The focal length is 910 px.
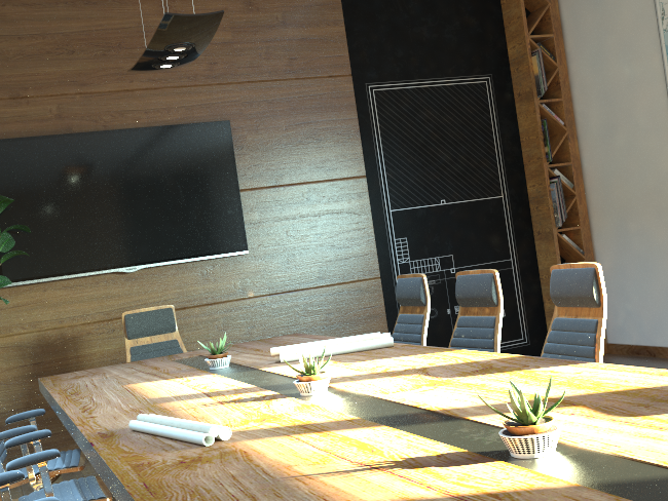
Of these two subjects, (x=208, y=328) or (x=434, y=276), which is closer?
(x=208, y=328)

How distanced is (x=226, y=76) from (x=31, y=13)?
5.46 feet

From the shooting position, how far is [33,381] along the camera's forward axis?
7172 mm

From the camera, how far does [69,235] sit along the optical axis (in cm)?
727

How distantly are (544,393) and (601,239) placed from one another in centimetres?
606

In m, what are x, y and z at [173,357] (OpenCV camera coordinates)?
(-1.05, 0.70, 5.94)

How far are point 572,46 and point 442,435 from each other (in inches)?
272

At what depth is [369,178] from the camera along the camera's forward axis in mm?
8444

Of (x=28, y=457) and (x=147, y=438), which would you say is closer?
(x=147, y=438)

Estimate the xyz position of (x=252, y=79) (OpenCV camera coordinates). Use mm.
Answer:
(-717, -1499, 7977)

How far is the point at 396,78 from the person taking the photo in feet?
28.2

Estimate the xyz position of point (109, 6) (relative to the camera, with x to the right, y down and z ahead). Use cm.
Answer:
(-187, -203, 755)

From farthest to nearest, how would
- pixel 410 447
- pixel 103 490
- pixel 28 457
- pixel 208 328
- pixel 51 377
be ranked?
pixel 208 328 → pixel 51 377 → pixel 103 490 → pixel 28 457 → pixel 410 447

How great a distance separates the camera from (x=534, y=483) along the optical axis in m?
1.92

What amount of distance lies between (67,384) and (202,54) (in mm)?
3611

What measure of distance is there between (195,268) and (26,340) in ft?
4.87

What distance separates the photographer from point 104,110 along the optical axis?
24.6 feet

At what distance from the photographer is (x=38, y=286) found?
23.7ft

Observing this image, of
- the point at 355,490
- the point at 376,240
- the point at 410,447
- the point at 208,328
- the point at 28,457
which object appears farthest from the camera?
the point at 376,240

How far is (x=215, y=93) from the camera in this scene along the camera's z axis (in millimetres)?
7842

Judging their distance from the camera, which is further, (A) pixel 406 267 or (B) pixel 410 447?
(A) pixel 406 267

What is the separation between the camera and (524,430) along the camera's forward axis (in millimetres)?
2133

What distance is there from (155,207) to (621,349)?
4.47 metres
